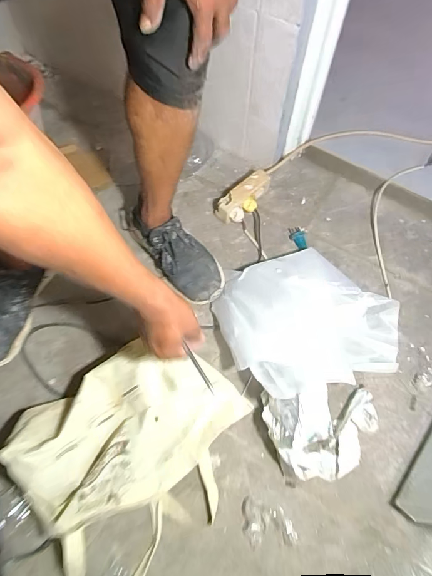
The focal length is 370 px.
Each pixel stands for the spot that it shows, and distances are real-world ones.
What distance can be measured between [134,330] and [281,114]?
582 mm

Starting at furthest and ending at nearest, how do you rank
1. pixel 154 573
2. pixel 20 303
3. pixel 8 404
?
pixel 20 303, pixel 8 404, pixel 154 573

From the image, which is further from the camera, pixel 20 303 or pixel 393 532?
pixel 20 303

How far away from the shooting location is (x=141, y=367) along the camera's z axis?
61.5 cm

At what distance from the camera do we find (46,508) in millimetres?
574

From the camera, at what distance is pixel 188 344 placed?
54.4cm

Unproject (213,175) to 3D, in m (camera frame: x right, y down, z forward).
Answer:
(-0.006, -0.292, 0.961)

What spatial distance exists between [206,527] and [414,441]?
39.7cm

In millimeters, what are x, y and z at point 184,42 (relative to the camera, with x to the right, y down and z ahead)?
(-40, -312, 471)

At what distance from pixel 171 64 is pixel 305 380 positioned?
1.710 feet

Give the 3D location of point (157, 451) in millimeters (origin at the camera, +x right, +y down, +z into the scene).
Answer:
(-101, 281, 639)

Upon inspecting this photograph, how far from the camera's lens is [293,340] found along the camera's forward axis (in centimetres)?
68.5

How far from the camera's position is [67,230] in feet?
1.042

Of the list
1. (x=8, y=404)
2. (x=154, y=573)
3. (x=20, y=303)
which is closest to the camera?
(x=154, y=573)

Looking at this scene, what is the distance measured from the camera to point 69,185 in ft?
1.055

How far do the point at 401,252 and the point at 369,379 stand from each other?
328mm

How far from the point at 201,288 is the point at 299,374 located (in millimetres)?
265

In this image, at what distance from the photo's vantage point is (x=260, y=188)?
92.4 centimetres

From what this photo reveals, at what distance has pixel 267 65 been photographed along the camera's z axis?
30.23 inches

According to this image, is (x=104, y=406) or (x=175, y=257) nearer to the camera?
(x=104, y=406)

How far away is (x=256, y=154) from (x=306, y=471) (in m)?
0.741

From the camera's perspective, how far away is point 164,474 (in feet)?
2.051

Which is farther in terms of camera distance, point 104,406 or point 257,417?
point 257,417
